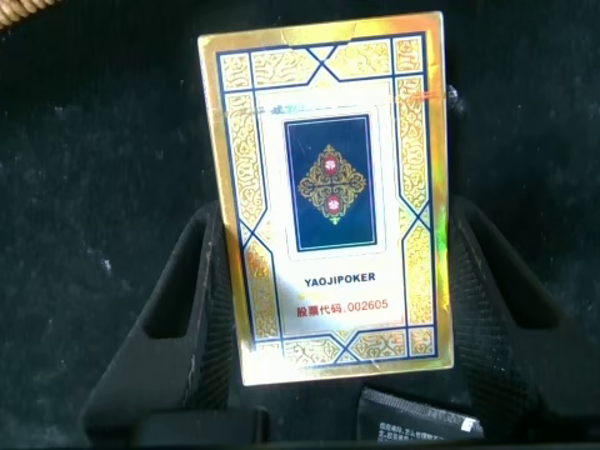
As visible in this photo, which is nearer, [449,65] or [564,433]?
[564,433]

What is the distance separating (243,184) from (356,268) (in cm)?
3.9

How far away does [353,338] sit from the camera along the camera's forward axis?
11.8 cm

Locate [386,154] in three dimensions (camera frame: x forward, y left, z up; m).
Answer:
(0.106, -0.023, 0.019)

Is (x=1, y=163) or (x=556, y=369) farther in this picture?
(x=1, y=163)

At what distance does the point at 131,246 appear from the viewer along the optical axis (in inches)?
4.86

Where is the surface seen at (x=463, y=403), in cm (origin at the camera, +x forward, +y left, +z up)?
(13.1, -5.3, -5.8)

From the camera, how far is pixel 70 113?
117 mm

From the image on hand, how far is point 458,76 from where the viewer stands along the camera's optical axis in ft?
0.37

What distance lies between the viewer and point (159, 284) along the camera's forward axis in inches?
3.74

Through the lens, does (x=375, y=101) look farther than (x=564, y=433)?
Yes

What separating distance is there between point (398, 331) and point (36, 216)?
11.4cm

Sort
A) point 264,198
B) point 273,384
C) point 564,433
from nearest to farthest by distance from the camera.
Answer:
point 564,433 < point 264,198 < point 273,384

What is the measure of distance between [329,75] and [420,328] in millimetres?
75

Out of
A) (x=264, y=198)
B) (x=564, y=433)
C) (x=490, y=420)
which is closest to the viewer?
(x=564, y=433)

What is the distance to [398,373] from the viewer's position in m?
0.13

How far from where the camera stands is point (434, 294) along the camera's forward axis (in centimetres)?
11.6

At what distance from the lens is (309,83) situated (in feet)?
0.34

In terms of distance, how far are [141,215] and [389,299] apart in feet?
0.25

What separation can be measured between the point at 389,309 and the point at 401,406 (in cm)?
3.7

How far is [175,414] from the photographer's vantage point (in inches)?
2.66

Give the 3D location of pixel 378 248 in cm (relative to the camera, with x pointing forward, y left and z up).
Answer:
(11.2, -2.2, -0.6)

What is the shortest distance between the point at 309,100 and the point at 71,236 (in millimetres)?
83
